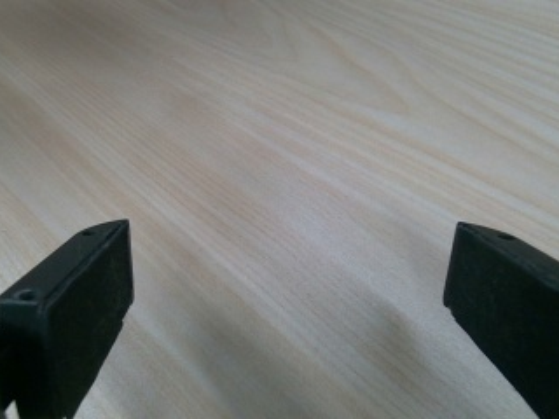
| the surface at x=460, y=107 depth (from camera) (cm) | 16.4 |
| the surface at x=327, y=151 depth (from camera) (cm) | 15.2 |
| the surface at x=9, y=327 depth (from camera) (cm) | 5.5 |
| the surface at x=517, y=34 depth (from camera) (cm) | 18.5 |
| the surface at x=549, y=248 depth (from camera) (cm) | 13.3 |
| the surface at x=208, y=339 depth (from camera) (cm) | 11.7 |
